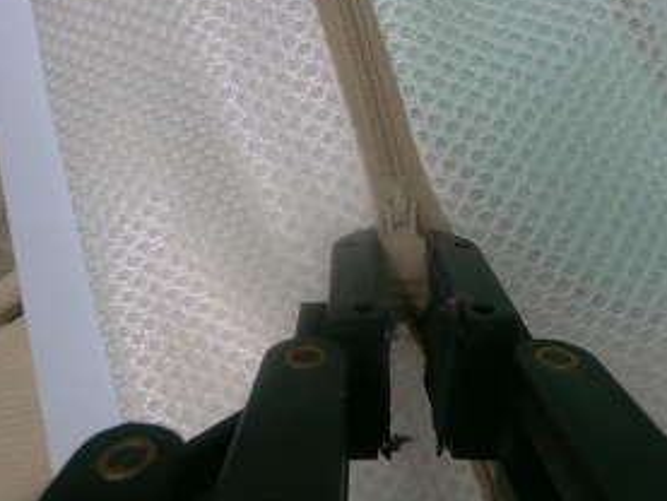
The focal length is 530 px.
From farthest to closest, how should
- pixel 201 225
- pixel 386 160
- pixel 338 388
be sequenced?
pixel 201 225 → pixel 386 160 → pixel 338 388

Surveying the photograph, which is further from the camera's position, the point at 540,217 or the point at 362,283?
the point at 540,217

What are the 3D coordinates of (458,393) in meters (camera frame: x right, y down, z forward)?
(0.018, 0.021, 0.075)

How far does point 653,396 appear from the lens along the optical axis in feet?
0.39

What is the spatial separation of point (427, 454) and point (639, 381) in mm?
63

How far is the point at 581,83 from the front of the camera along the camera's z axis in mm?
137

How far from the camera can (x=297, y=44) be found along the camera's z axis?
0.14 m

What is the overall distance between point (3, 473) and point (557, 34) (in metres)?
0.23

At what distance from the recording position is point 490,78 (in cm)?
13.7

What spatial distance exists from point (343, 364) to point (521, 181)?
0.285 feet

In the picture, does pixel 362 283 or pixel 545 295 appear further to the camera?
pixel 545 295

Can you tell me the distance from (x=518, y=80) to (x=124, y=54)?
10.7 cm

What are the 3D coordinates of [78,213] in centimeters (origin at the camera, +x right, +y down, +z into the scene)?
(-6.7, -1.0, 14.0)

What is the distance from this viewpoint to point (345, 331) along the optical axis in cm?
7.6

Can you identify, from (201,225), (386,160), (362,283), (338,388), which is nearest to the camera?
(338,388)

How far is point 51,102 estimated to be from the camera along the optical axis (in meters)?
0.15

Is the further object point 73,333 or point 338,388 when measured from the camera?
point 73,333

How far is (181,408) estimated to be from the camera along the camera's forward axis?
11.4cm

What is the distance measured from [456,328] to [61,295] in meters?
0.11

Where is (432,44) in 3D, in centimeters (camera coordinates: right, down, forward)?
(2.6, -5.4, 13.8)

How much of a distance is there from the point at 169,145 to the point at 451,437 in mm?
103

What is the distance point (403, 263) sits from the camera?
0.323 feet

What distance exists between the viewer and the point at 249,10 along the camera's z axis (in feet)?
0.46
